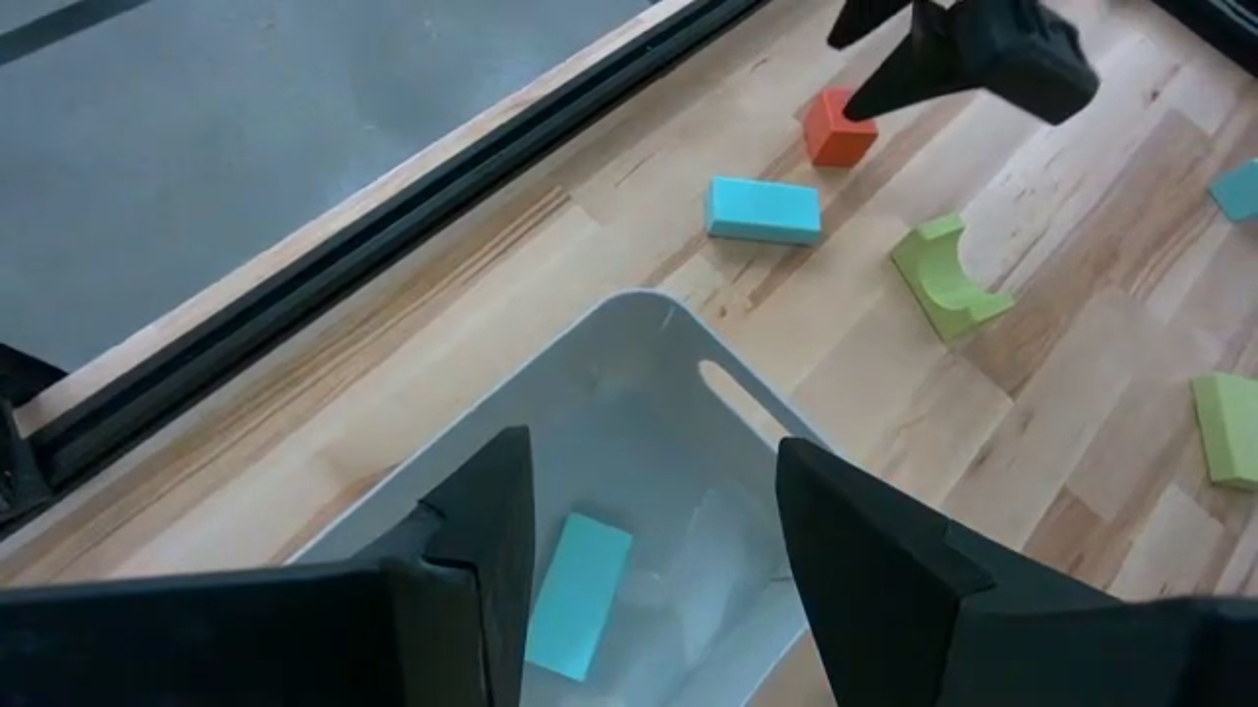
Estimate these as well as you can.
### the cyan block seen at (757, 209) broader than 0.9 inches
Yes

